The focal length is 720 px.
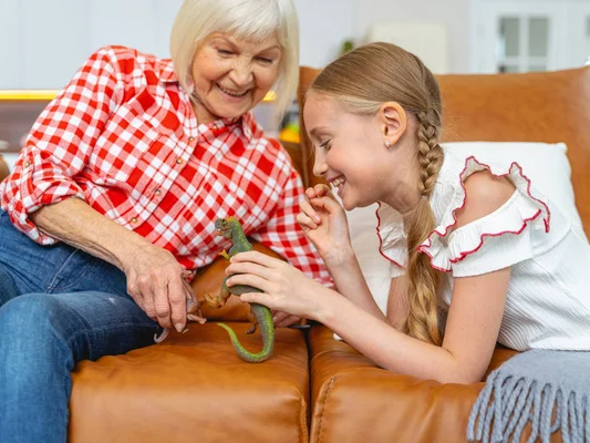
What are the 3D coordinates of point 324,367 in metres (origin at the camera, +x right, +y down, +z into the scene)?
(0.05, 0.22, 1.09)

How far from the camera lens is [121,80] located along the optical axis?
4.73 ft

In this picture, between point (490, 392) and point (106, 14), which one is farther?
point (106, 14)

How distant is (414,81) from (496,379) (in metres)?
0.49

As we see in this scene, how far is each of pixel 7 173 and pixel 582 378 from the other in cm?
137

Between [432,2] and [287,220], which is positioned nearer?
[287,220]

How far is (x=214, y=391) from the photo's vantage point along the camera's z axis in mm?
962

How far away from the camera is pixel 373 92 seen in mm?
1148

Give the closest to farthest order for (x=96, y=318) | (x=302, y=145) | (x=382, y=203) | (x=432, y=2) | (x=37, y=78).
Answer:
(x=96, y=318) < (x=382, y=203) < (x=302, y=145) < (x=37, y=78) < (x=432, y=2)

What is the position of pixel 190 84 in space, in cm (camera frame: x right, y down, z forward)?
(-22, -29, 150)

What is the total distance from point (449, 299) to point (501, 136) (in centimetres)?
65

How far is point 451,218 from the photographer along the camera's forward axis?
3.51 feet

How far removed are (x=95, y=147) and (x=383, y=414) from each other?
31.0 inches

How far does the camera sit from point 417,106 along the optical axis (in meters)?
1.16

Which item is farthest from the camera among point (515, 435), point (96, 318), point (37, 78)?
point (37, 78)

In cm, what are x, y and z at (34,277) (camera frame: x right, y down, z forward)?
(-47, 10, 129)

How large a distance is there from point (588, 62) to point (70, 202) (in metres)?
1.43

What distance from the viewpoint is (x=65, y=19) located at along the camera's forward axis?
15.9 feet

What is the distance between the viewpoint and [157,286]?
3.71 ft

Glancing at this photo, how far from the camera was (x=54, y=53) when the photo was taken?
15.9 feet

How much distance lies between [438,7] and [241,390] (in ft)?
18.0

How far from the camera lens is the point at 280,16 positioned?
143 cm

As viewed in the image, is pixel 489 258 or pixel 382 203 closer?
pixel 489 258
